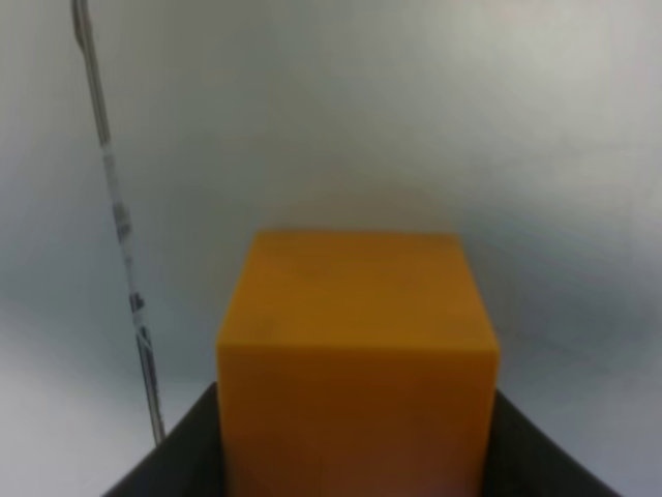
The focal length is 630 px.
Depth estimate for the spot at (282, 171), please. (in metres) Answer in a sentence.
The camera's distance to the spot at (282, 171) comes out to 0.130m.

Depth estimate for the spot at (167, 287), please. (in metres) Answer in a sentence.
The camera's distance to the spot at (167, 287) comes out to 0.144m.

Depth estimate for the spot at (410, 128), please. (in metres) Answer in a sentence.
The camera's distance to the spot at (410, 128) comes out to 0.123m.

